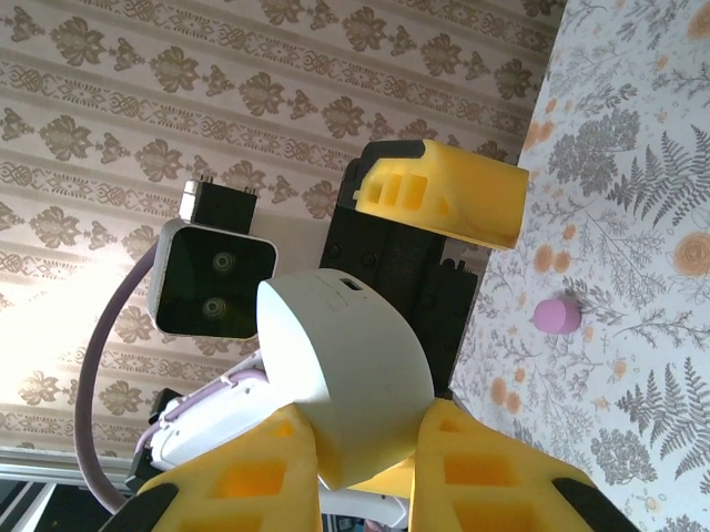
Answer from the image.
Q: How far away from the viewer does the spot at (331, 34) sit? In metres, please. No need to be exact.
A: Roughly 0.69 m.
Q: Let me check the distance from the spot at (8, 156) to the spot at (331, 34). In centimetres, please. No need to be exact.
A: It's about 53 cm.
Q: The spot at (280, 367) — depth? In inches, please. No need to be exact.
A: Close to 4 in.
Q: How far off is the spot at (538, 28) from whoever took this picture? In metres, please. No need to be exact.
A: Close to 0.74 m.
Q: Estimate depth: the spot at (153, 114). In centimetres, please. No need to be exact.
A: Depth: 67 cm.
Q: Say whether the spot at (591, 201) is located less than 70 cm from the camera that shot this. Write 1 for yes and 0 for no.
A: 1
